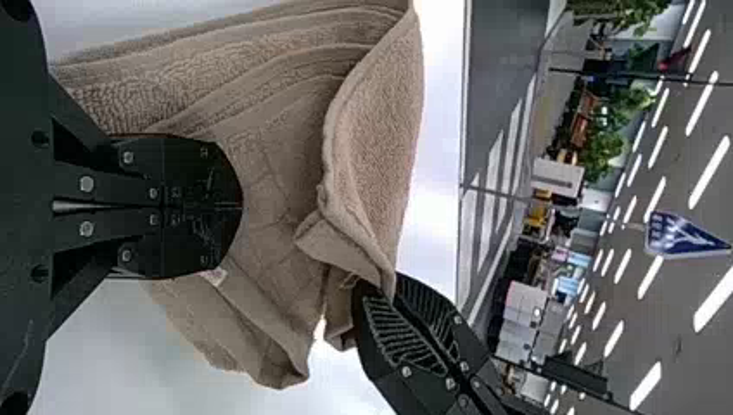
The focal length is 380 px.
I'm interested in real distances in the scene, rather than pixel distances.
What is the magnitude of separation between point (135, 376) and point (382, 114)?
0.622 feet

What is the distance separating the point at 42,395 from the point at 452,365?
0.183 meters

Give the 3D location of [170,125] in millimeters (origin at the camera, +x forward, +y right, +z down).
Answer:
(162, -85, -35)

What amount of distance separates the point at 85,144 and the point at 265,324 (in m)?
0.130

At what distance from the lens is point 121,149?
0.122 metres

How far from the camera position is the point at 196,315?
193 millimetres

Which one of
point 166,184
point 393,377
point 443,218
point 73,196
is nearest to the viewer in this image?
point 73,196

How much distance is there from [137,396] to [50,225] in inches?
5.19

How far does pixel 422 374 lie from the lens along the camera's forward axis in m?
0.185

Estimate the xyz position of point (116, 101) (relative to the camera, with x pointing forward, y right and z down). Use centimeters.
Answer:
(14.5, -9.8, -4.1)

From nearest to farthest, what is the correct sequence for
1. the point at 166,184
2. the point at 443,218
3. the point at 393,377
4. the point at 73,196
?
the point at 73,196 < the point at 166,184 < the point at 393,377 < the point at 443,218

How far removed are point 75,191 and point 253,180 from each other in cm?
8.8

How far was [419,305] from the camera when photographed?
0.683ft

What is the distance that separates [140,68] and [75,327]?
0.368 ft

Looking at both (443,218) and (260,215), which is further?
(443,218)

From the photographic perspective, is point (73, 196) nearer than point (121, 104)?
Yes

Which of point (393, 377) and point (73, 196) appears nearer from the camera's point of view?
point (73, 196)

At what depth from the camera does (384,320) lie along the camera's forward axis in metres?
0.199

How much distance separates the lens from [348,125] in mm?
192

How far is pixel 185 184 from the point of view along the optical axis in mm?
146

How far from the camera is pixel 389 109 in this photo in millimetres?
221

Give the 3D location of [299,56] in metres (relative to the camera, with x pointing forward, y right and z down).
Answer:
(0.193, -0.034, -0.078)

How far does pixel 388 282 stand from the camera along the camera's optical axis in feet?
0.677
